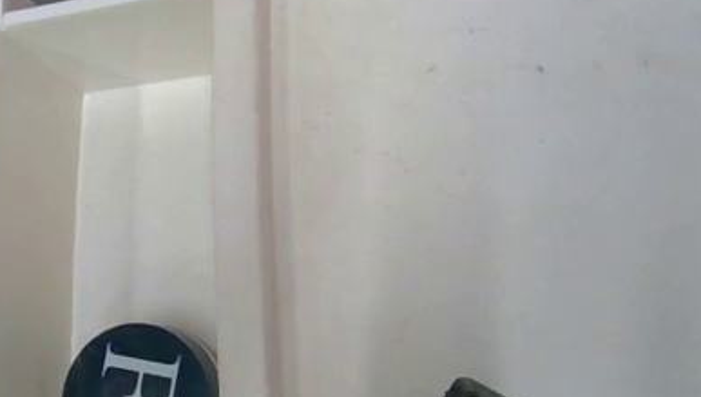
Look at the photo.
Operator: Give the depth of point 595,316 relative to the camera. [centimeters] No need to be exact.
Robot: ~21 cm
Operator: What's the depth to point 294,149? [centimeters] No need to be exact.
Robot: ~24 cm
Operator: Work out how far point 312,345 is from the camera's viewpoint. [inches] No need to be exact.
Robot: ~9 in
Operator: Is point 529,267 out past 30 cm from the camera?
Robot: no
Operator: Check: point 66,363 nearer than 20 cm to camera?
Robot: no
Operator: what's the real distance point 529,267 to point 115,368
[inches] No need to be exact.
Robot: ~6 in
